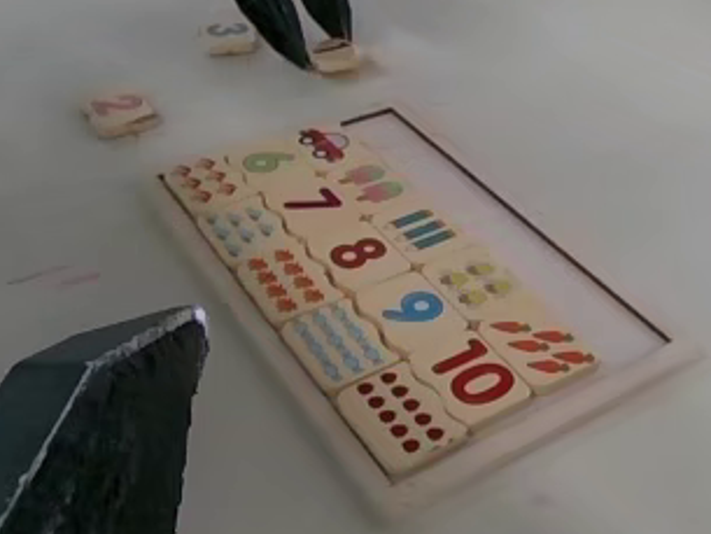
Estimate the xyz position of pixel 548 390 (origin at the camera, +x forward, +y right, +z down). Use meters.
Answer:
(0.286, 0.062, 0.039)

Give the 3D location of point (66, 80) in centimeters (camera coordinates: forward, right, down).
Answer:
(45.1, -13.8, -8.9)

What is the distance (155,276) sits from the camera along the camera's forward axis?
13.32 inches

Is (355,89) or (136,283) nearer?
(136,283)

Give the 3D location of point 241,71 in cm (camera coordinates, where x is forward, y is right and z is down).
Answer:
(45.4, -5.5, -9.6)

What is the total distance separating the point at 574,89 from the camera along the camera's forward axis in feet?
1.43

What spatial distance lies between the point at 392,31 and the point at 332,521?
0.987 ft

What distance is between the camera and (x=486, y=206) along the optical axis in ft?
1.19

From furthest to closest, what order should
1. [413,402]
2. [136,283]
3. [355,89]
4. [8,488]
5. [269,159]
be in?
[355,89] → [269,159] → [136,283] → [413,402] → [8,488]

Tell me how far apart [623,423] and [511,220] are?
0.346ft

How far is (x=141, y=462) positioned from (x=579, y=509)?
0.20 m

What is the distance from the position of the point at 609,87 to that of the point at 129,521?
1.317 ft

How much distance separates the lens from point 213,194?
36.9 cm

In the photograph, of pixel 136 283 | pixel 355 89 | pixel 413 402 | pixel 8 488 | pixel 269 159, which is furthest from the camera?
pixel 355 89

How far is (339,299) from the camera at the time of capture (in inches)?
12.57

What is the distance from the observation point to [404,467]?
10.41 inches

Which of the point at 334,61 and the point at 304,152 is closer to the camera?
the point at 304,152

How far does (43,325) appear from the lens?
1.044 feet

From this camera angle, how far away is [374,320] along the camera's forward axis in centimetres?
31.1

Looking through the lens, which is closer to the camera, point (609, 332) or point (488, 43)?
point (609, 332)

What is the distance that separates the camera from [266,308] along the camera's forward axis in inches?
12.49

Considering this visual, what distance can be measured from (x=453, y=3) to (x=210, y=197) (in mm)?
217

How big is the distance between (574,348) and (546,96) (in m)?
0.17
